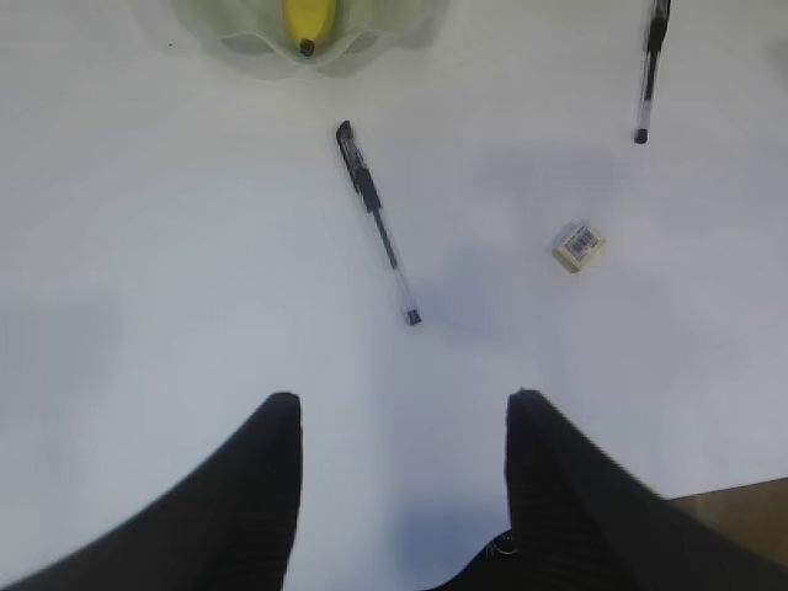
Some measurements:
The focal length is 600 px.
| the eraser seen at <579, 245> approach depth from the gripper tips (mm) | 304 |
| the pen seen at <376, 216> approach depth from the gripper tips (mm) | 301 |
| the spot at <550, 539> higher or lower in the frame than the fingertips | lower |
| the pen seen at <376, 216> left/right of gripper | left |
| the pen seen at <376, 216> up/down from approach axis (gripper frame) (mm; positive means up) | -38 |
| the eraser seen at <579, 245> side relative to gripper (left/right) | right |
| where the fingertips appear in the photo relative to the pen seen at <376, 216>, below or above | below |
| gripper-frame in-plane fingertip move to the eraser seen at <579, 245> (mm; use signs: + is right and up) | [125, -60] |
